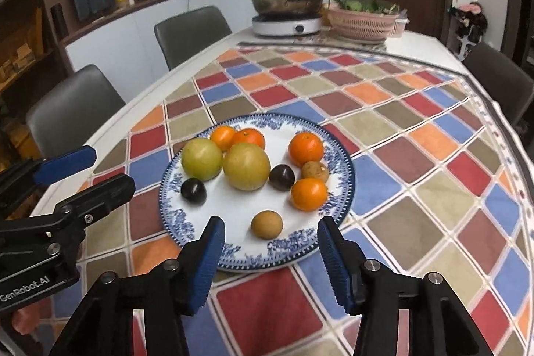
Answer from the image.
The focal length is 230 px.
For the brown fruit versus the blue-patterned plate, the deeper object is the blue-patterned plate.
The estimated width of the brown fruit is 3 centimetres.
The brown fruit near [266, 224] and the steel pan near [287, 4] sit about 66 centimetres from each other.
